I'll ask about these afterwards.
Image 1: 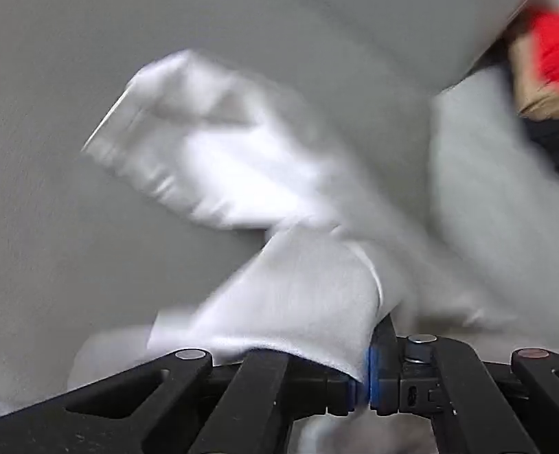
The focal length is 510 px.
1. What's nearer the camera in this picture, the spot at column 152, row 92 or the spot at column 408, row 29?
spot at column 152, row 92
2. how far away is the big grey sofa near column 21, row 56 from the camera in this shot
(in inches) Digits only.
11.9
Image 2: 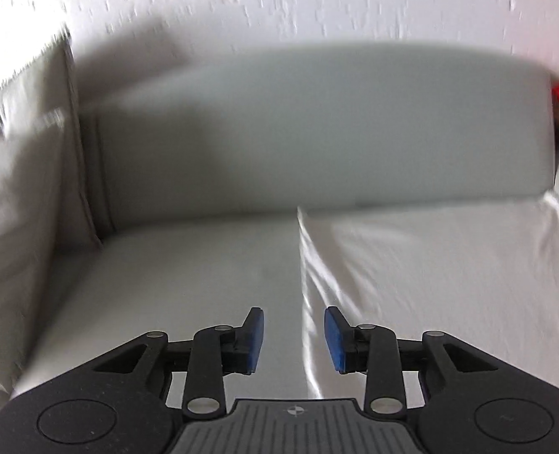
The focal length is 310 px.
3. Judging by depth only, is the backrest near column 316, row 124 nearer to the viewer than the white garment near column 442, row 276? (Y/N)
N
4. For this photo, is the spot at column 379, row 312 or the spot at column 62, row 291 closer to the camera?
spot at column 379, row 312
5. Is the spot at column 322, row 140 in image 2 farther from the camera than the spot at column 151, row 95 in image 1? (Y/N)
Y
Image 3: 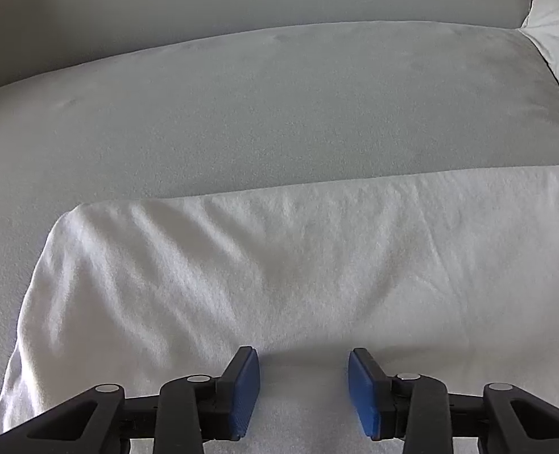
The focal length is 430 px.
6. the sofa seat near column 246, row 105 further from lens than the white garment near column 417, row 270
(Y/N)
Y
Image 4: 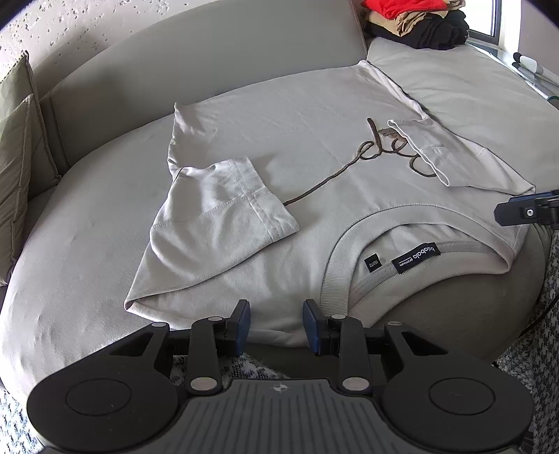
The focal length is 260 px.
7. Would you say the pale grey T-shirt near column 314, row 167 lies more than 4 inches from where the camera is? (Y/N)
Y
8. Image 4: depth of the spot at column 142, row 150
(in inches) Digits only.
15.4
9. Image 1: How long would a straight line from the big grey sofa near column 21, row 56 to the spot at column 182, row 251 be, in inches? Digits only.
6.8
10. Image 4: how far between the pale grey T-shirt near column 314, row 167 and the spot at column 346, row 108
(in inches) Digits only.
6.8
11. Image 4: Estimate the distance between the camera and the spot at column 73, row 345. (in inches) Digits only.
6.6
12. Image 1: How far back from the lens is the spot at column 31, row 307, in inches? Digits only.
9.1
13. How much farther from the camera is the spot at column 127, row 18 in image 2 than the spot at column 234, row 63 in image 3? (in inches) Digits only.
5.3
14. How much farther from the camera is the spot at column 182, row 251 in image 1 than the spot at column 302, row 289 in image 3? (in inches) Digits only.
5.1
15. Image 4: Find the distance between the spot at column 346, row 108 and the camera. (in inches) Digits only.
13.8
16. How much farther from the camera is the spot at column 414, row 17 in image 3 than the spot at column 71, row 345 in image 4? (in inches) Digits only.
9.9
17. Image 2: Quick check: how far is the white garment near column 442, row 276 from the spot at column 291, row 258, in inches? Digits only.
7.6
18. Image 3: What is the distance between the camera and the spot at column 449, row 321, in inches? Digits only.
6.4
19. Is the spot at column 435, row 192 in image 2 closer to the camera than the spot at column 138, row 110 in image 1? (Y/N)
N
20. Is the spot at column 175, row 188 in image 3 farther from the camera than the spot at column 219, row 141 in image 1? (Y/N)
N
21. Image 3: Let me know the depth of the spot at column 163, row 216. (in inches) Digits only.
8.6
